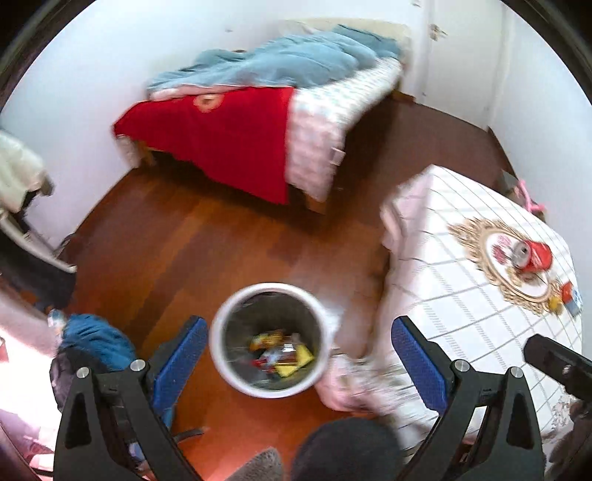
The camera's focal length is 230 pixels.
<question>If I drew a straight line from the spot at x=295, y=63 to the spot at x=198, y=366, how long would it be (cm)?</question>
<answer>I'd say 110.5 cm.</answer>
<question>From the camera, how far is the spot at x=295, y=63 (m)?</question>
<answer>The camera is 0.613 m from the spot at x=295, y=63.</answer>
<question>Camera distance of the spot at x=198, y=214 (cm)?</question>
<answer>100.4 cm from the camera.</answer>
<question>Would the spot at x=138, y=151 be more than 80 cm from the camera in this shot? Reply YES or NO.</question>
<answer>YES.</answer>
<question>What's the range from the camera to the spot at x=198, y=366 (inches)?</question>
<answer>24.6 in or so.</answer>
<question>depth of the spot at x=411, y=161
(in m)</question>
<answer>That's 1.170 m.</answer>
